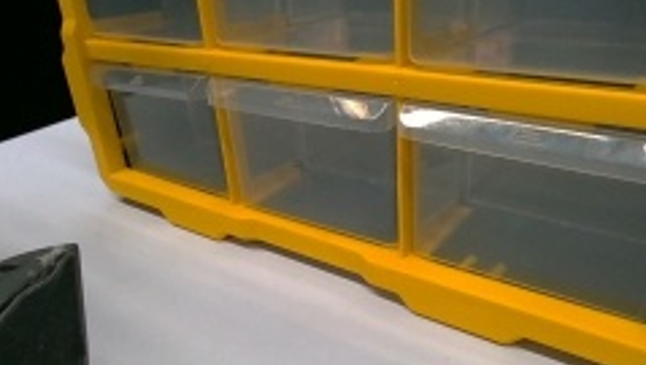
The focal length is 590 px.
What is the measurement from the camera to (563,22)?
0.212 metres

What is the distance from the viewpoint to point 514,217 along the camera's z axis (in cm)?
25.5

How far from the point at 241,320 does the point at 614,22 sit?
210 mm

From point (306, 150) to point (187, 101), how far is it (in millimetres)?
92

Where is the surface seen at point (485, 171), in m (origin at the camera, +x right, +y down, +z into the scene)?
(0.069, -0.004, 0.255)

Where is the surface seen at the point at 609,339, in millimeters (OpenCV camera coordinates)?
(113, 62, 231)

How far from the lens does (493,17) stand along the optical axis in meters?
0.227

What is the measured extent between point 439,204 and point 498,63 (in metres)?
0.073

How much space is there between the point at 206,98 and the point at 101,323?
13.6 cm

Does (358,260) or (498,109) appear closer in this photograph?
(498,109)

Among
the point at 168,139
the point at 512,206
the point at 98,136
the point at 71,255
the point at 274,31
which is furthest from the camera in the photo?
the point at 98,136

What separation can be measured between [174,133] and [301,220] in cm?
11.0

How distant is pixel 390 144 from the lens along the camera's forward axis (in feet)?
0.908

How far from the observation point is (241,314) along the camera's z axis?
30.3cm

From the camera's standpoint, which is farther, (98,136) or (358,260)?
(98,136)

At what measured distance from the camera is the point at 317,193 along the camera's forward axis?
0.322 meters

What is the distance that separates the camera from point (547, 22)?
8.47 inches

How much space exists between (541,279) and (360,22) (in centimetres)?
13.8

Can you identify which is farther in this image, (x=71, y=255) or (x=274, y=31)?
(x=274, y=31)

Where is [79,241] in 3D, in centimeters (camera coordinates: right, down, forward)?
(-16.5, 4.0, 39.2)

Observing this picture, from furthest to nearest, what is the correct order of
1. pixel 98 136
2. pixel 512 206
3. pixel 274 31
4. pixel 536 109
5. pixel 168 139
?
pixel 98 136
pixel 168 139
pixel 274 31
pixel 512 206
pixel 536 109

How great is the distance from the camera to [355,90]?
0.884ft

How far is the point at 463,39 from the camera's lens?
23.7 cm
